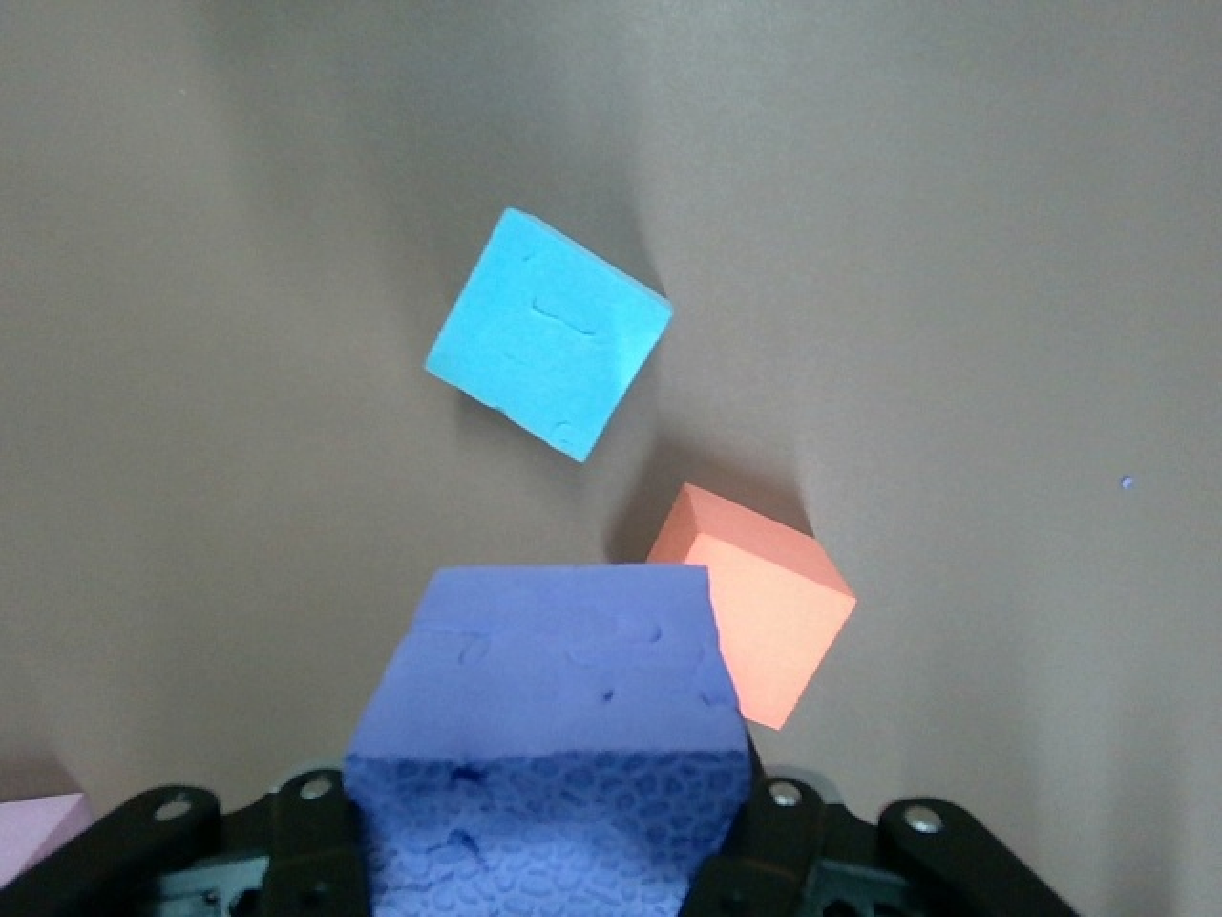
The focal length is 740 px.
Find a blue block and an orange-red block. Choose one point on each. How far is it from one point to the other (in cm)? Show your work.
Blue block: at (548, 333), depth: about 23.6 cm
Orange-red block: at (783, 600), depth: about 25.8 cm
Gap across the image: about 12.0 cm
Depth gap = 25.8 - 23.6 = 2.2 cm
Straight-line distance = sqrt(gap across the image^2 + depth gap^2) = sqrt(12.0^2 + 2.2^2) = 12.2 cm
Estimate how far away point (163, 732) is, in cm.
34.8
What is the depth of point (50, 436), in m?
0.310
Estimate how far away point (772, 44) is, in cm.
26.4
